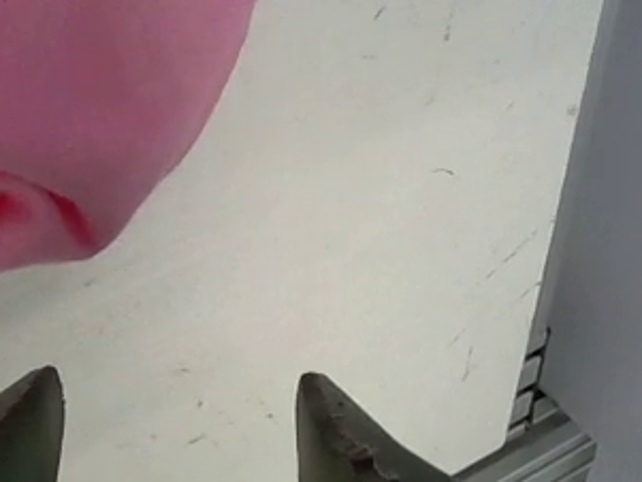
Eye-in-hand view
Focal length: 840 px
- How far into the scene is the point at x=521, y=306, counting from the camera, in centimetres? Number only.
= 34.0
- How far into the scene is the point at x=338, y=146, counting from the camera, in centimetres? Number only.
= 23.0
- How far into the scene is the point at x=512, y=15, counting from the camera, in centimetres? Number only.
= 23.8
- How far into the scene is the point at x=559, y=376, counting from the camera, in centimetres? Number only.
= 44.4
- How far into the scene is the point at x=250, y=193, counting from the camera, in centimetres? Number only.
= 22.2
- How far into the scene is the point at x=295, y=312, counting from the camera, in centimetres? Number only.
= 26.3
